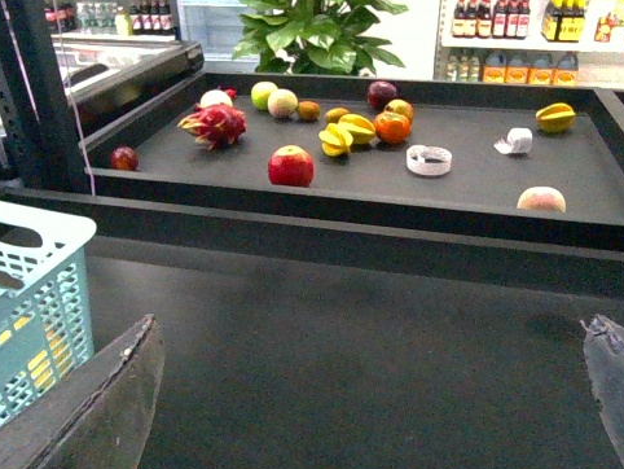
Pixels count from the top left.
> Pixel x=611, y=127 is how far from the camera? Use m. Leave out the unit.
1.184
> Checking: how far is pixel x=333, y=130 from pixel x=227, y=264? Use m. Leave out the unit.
0.507
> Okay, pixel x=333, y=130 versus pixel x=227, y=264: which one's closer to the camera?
pixel x=227, y=264
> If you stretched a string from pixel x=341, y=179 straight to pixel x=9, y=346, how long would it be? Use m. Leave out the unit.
0.753
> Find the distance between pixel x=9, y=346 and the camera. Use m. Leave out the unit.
0.462
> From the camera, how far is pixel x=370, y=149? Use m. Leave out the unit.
1.231
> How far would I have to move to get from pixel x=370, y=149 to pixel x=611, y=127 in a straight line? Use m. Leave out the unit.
0.568
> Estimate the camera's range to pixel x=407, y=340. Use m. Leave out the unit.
0.689
